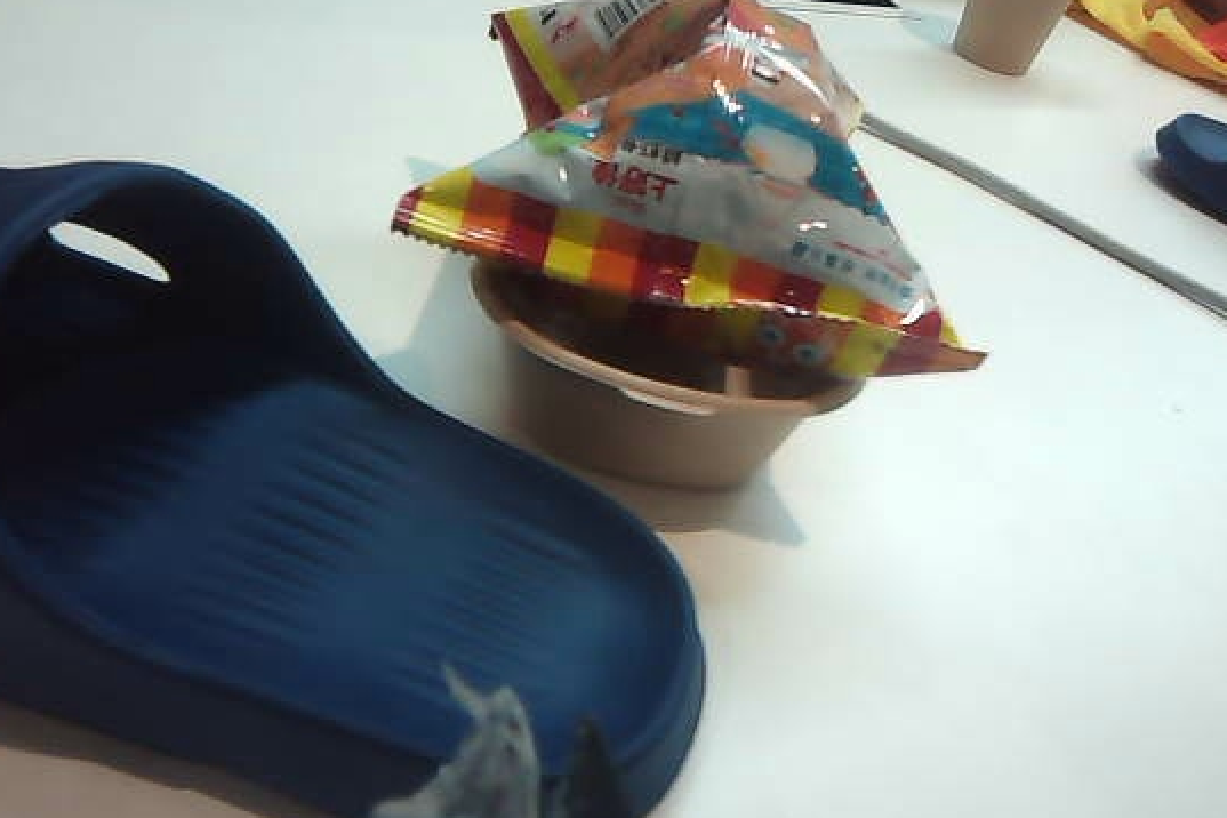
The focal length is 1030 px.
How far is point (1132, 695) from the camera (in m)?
0.283
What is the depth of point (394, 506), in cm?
23.9
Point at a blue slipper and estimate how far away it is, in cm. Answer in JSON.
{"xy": [195, 540], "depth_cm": 22.0}
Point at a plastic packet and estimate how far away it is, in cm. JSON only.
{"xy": [682, 174], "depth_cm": 25.0}
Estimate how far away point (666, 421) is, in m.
0.275
